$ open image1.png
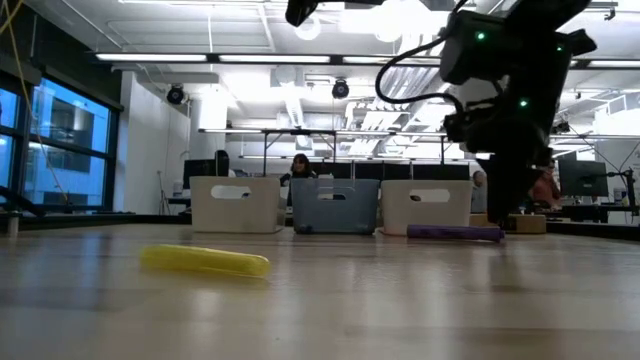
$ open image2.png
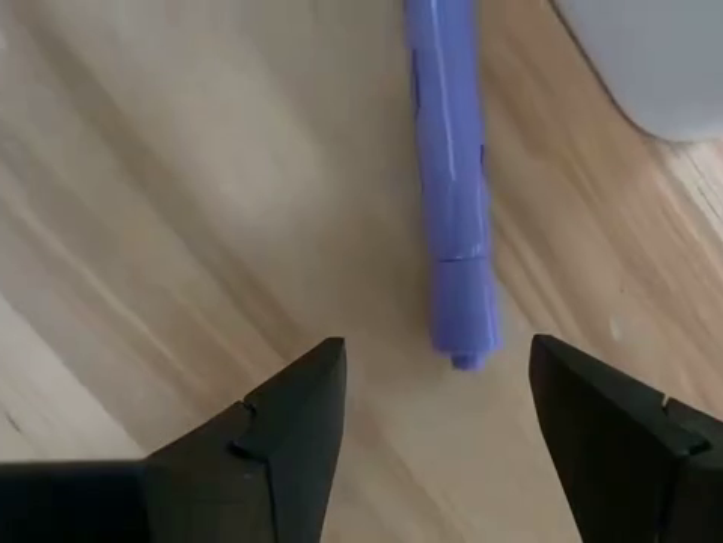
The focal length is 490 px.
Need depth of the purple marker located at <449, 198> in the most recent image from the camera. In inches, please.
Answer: 4.8 inches
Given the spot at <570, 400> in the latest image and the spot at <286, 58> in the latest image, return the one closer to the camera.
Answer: the spot at <570, 400> in the latest image
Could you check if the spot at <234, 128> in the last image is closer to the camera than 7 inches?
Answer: yes
